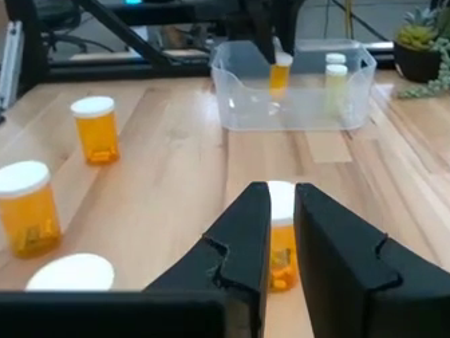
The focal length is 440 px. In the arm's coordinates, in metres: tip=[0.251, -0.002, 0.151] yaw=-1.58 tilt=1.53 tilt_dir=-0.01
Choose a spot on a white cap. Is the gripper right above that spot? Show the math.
White cap: pixel (79, 271)
Spot straight below the gripper: below the image
Error right in the image ~ -0.101 m
Error up in the image ~ 0.088 m
Image right, in the arm's axes = (cos(yaw), sin(yaw)) = (cos(-1.58), sin(-1.58)) = (-0.009, -1.000)
Image up, in the arm's axes = (-sin(yaw), cos(yaw)) = (1.000, -0.009)
Move = error right * image right + error up * image up = -0.101 * (-0.009, -1.000) + 0.088 * (1.000, -0.009) = (0.089, 0.100) m
Goal = tip + move = (0.251, -0.002) + (0.089, 0.100) = (0.340, 0.098) m
Distance to move = sqrt(0.089**2 + 0.100**2) = 0.134 m
Lined up (within 0.02 m)? 0.134 >= 0.02, so no
